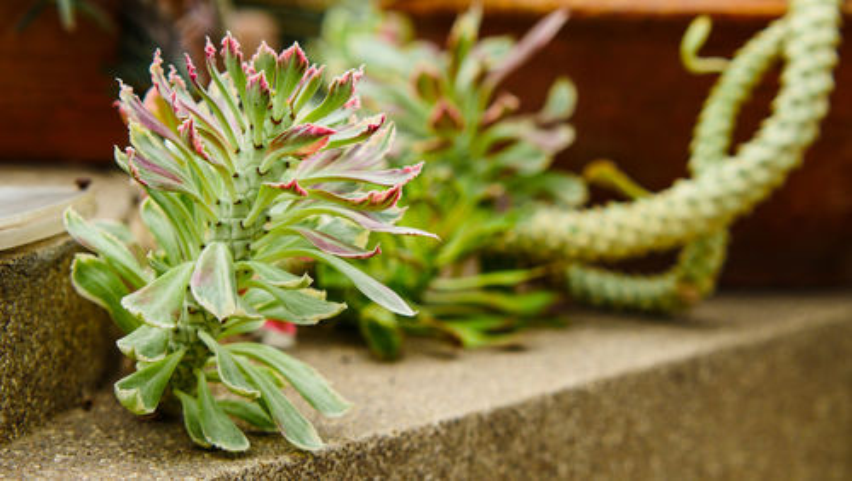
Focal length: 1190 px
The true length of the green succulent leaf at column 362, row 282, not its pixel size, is 63 millimetres.
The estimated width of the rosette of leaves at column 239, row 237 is 167 millimetres.
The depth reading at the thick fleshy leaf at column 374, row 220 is 544 millimetres.
